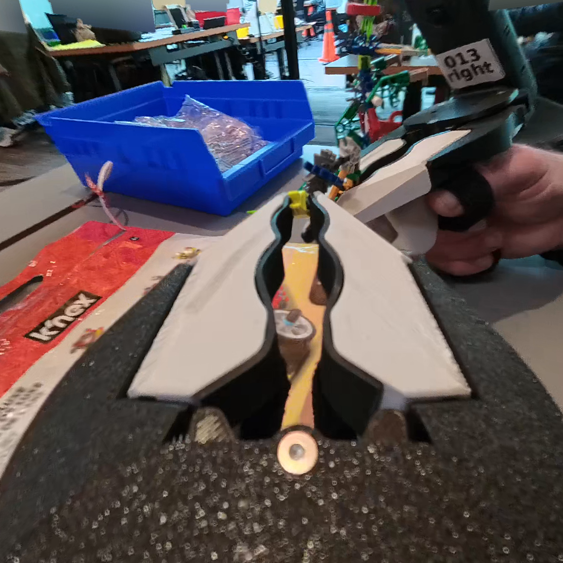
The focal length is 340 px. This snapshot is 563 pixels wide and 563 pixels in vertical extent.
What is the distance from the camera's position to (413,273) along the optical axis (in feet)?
0.294

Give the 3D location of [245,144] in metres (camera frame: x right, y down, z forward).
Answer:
(-0.048, -0.184, 0.433)

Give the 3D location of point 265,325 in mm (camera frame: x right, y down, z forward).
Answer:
(-3, 9, 79)

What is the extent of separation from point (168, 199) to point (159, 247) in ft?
0.302

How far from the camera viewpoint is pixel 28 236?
15.78 inches

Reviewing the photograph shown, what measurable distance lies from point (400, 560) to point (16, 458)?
0.059 m

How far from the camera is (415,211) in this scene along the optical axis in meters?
0.184

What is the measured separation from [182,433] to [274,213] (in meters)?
0.073

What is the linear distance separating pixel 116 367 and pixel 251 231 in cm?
5.3

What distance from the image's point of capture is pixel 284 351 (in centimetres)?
23.2

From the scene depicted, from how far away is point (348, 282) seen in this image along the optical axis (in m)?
0.089

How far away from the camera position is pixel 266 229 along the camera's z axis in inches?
4.26

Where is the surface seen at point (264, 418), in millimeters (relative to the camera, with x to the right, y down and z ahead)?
(-9, 71, 200)

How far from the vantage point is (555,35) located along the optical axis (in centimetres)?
115.8

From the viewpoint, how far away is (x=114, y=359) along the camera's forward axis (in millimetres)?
75

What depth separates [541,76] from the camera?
45.67 inches

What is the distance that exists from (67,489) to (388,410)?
0.051m
